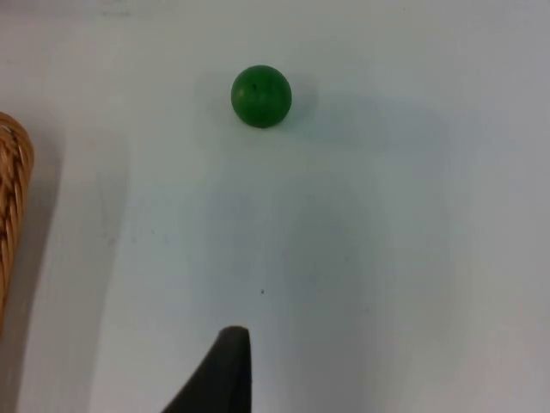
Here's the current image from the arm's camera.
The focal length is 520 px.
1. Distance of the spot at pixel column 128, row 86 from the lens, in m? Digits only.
0.406
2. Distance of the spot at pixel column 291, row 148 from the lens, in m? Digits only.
0.394
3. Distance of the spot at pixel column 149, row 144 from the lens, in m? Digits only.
0.393
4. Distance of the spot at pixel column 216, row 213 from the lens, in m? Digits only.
0.378
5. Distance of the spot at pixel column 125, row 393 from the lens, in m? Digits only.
0.342
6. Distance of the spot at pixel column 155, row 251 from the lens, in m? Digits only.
0.369
